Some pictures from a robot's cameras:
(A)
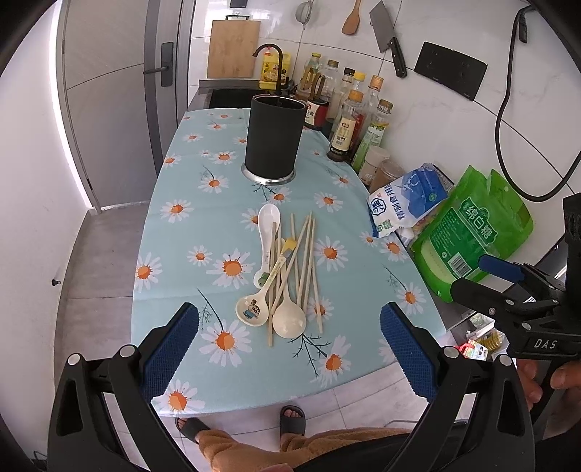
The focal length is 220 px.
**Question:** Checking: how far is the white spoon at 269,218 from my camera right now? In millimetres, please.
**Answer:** 362 mm

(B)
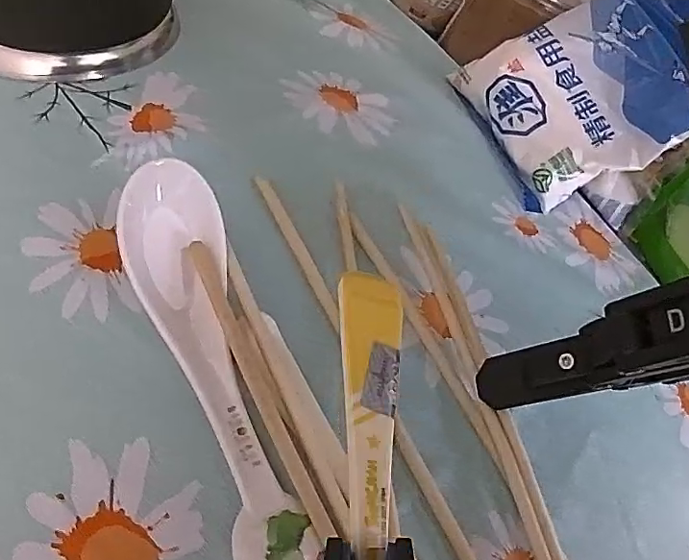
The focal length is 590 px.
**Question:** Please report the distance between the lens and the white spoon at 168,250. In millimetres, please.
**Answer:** 189 mm

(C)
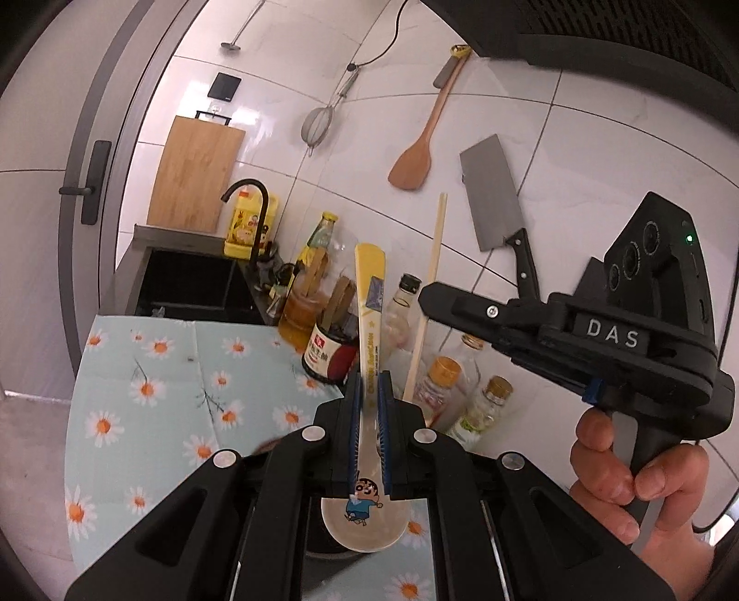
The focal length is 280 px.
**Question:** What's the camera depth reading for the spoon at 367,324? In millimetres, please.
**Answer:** 134 mm

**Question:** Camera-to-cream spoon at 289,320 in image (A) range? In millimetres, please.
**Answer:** 265 mm

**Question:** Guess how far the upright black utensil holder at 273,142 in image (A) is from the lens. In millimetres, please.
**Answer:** 383 mm

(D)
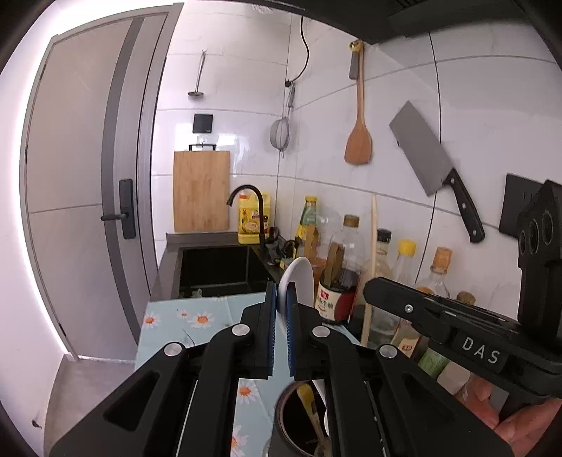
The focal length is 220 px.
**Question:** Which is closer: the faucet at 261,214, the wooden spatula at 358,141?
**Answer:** the wooden spatula

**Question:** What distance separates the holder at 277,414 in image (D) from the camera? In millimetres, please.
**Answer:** 131 mm

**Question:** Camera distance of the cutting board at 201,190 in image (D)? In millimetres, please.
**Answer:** 895 mm

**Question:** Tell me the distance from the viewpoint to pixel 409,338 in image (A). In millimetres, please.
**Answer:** 79 mm

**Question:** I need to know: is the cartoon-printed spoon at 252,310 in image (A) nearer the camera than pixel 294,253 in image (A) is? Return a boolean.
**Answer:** true

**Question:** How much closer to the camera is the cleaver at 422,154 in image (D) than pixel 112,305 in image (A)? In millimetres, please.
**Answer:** 665 mm

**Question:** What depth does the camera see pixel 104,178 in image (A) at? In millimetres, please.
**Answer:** 1159 mm

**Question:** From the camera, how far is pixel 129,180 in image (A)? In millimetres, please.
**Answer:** 1274 mm

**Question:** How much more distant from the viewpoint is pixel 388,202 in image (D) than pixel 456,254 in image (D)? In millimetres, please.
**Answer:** 149 mm

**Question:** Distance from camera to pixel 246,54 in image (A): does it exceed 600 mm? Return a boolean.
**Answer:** true

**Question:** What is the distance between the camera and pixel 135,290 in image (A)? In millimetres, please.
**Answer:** 252 mm

